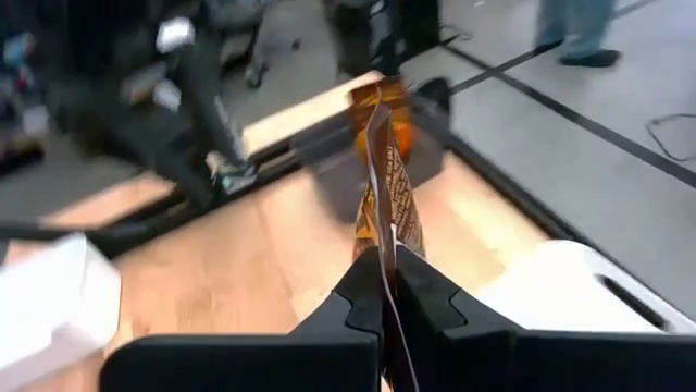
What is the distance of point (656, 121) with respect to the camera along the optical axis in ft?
5.130

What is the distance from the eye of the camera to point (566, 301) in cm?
35.4

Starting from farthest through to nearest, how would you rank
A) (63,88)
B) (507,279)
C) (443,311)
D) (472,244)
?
(472,244), (507,279), (63,88), (443,311)

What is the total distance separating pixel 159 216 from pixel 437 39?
235.6 cm

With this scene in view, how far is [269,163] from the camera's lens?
0.587 meters

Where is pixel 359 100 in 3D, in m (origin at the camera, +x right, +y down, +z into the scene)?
(0.014, -0.131, 0.474)

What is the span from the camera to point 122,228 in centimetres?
52.5

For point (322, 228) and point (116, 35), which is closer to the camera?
point (116, 35)

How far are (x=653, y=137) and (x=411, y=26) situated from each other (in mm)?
1450

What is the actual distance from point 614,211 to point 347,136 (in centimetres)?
126.2

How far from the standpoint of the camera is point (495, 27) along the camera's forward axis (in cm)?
243.7

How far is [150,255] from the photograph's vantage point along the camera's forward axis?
1.735 ft

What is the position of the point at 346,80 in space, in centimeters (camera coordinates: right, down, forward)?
(-1.9, -78.2, 233.4)

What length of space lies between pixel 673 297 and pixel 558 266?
3.743ft

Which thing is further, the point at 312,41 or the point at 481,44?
the point at 312,41

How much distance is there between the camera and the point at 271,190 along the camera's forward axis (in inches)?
22.33

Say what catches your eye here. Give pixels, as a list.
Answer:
- orange-brown flat packet (383, 175)

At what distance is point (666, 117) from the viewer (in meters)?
1.570
